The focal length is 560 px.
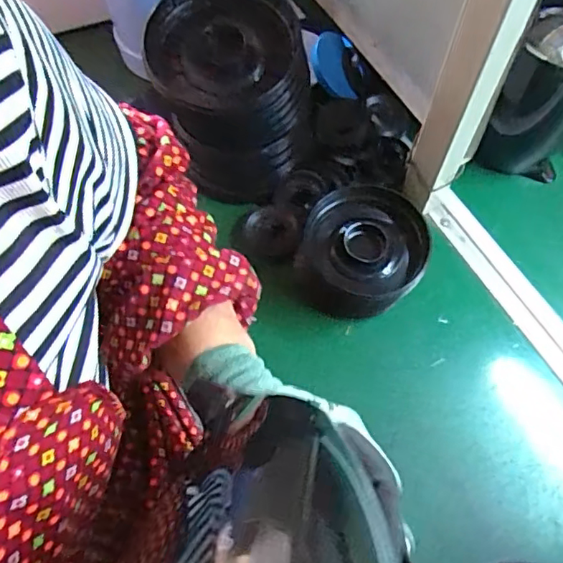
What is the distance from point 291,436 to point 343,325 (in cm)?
28.1

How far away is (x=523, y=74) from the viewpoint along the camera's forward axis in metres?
0.57

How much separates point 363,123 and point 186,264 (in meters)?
0.39

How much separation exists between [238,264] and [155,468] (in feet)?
0.55

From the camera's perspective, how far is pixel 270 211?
62.0 cm

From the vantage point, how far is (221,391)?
1.098 feet

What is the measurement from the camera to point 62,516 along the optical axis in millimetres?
292

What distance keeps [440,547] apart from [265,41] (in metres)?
0.49

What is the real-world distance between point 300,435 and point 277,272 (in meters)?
0.27

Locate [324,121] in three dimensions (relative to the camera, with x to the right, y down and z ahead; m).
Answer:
(0.052, -0.191, 0.670)

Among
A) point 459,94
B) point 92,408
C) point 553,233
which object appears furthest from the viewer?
point 553,233

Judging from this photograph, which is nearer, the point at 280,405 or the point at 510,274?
the point at 280,405

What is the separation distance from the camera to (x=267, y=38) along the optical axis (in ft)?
1.72

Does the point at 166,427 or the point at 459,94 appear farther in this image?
the point at 459,94

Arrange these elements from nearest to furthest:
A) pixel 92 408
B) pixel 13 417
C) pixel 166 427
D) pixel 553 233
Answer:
1. pixel 13 417
2. pixel 92 408
3. pixel 166 427
4. pixel 553 233

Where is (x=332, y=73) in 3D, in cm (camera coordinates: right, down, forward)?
(6.1, -24.8, 67.1)

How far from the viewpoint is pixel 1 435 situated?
240 mm

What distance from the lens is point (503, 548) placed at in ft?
1.65

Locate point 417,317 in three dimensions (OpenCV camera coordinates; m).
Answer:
(0.146, 0.039, 0.594)

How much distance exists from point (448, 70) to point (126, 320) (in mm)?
424

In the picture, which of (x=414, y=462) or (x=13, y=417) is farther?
(x=414, y=462)

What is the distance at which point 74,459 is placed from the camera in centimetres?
28.8

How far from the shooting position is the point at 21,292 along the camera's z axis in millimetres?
240
